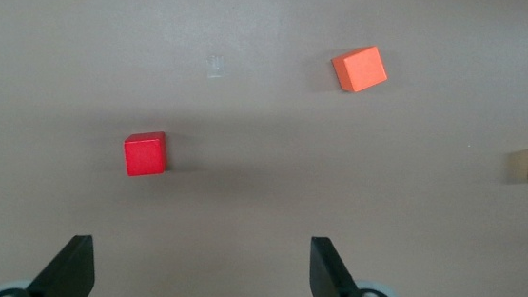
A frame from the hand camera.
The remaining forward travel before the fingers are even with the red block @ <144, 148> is 0.325 m.
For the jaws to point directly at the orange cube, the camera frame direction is up.
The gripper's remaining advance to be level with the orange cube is 0.347 m.
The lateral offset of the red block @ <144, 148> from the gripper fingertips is 0.100 m left.
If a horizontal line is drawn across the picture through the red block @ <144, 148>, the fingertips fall below it.
